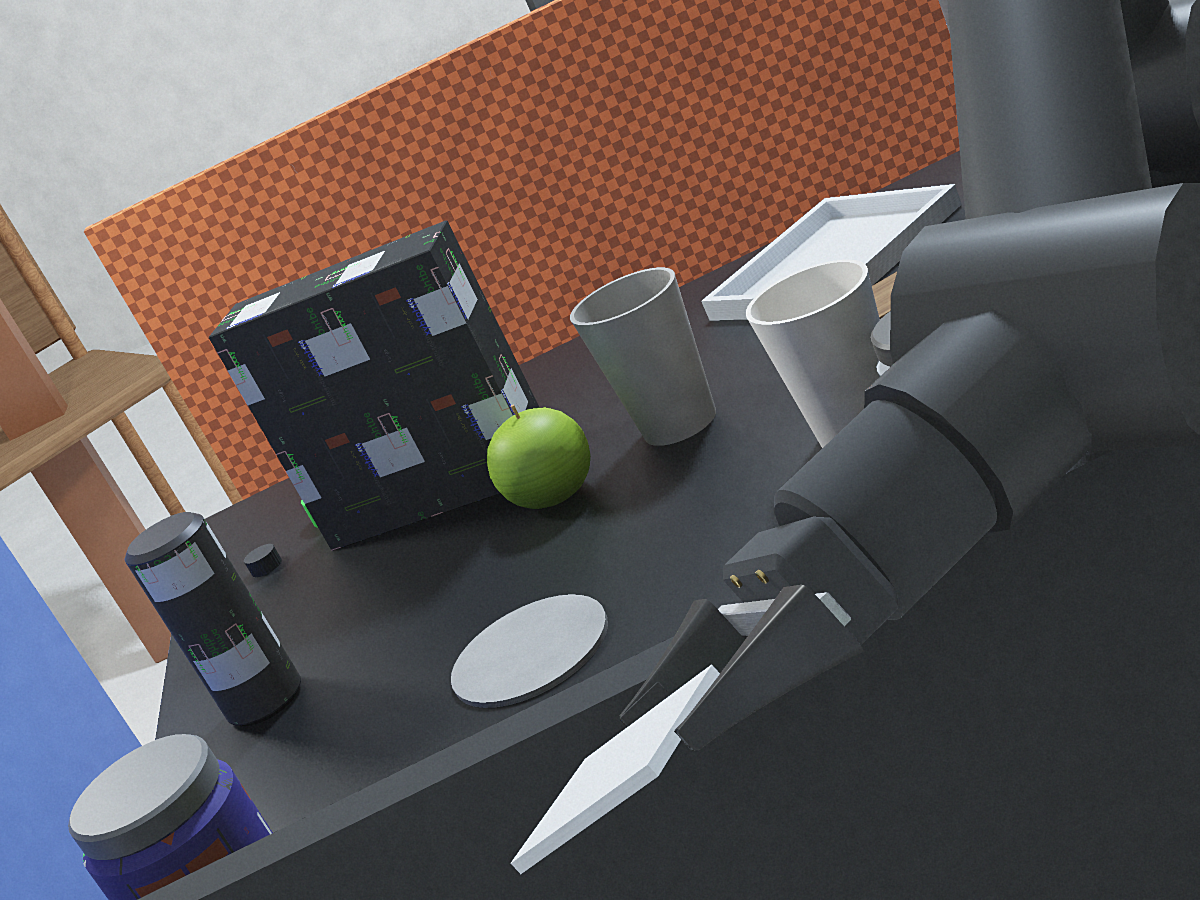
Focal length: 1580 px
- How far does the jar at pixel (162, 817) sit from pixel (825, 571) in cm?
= 35.8
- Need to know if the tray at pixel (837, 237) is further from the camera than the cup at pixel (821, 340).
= Yes.
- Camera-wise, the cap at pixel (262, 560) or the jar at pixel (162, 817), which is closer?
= jar
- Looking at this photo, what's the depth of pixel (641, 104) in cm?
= 161.7
